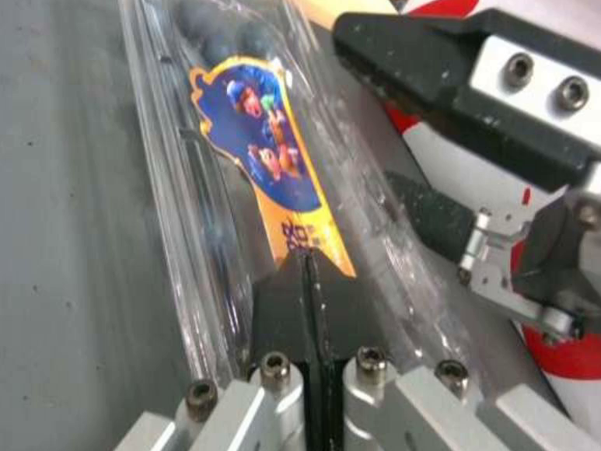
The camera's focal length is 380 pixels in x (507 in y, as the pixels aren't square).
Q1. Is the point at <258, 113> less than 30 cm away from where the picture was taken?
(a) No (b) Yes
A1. b

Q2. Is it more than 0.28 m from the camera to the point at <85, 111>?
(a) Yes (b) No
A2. b

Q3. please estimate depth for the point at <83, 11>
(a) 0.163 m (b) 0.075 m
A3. a

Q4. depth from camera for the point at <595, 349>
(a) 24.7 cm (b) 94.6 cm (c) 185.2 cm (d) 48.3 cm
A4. a

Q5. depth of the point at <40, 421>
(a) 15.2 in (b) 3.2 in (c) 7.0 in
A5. b

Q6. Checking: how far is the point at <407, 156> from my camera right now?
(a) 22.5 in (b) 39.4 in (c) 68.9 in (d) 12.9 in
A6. d

